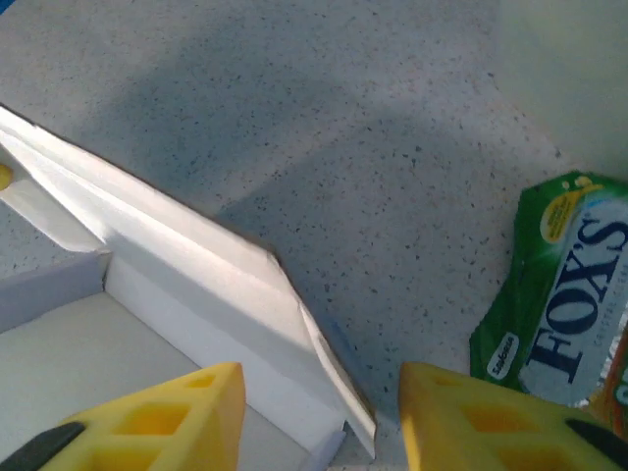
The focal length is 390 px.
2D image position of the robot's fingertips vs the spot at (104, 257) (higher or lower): lower
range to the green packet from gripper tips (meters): 0.127
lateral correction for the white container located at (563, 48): right
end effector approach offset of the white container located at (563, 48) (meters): 0.124
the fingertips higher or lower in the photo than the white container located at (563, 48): lower
